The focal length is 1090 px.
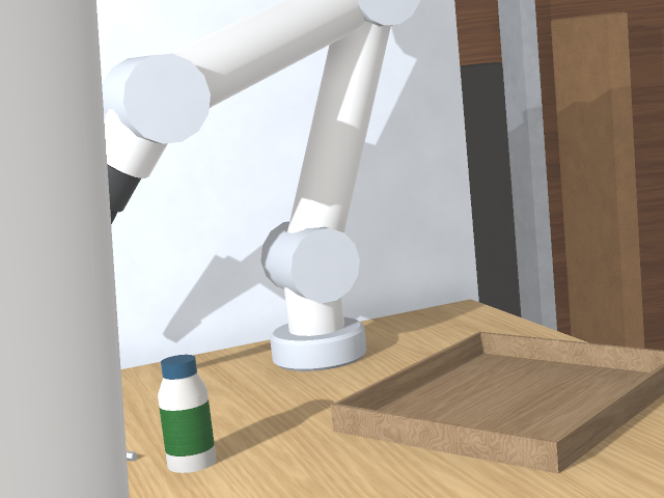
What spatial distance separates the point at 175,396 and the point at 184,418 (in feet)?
0.066

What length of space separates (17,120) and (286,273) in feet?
2.995

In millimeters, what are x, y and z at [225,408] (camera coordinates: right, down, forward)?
(-107, 161, 1101)

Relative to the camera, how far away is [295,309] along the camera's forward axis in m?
1.209

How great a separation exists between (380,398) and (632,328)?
1.981 metres

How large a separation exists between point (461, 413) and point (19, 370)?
0.781m

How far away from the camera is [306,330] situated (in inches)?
47.56

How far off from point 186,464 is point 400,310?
526 millimetres

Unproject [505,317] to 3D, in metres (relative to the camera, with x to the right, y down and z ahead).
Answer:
(0.213, 0.085, 1.328)

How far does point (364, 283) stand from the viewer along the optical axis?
1.383 metres

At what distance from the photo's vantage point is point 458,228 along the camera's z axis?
1421 millimetres

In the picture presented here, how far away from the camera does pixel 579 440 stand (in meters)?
0.876

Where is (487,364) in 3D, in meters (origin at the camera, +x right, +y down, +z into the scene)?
(0.163, 0.122, 1.140)

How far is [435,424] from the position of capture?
0.921 meters

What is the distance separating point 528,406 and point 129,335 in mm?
507

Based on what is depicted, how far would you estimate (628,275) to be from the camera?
2.849 m

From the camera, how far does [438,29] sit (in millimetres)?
1372

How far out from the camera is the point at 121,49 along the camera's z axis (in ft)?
4.053
